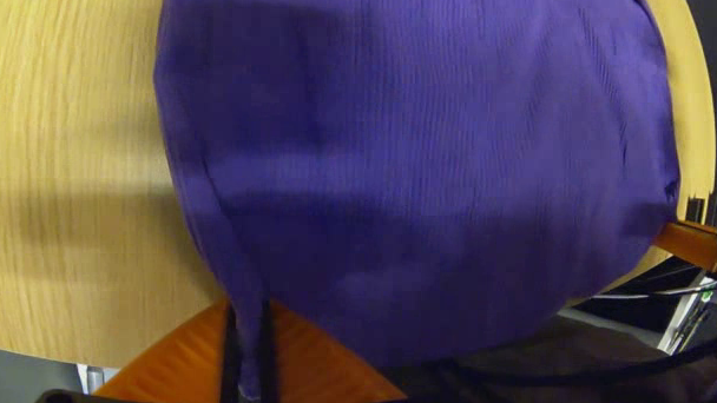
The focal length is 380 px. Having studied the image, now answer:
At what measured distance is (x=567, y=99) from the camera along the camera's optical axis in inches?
7.54

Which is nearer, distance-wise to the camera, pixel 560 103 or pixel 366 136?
pixel 366 136

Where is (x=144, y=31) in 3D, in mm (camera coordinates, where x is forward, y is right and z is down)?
(118, -82, -78)

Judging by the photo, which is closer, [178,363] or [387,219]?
[178,363]

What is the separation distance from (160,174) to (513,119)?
165 mm

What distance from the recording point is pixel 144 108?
0.403 ft

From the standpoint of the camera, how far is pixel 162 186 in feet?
0.43

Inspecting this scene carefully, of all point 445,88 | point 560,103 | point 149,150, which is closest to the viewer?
point 149,150

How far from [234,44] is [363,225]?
0.10m

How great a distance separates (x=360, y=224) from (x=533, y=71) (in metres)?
0.13

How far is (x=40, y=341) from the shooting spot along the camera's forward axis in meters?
0.12

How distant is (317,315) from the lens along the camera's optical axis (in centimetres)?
15.8

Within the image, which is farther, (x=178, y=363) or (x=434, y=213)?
(x=434, y=213)

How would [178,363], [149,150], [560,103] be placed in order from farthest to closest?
[560,103] → [149,150] → [178,363]

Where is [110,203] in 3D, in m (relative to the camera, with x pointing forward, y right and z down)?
(0.126, -0.097, 0.003)

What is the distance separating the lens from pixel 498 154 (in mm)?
174

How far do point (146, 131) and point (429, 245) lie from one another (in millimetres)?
132

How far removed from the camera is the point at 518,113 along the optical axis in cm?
17.6

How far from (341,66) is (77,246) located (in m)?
0.14

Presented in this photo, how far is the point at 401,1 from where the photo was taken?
144 millimetres

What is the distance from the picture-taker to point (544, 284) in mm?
201

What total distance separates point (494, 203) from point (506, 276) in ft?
0.16

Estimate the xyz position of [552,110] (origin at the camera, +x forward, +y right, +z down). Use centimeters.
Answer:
(18.7, 11.3, -5.2)
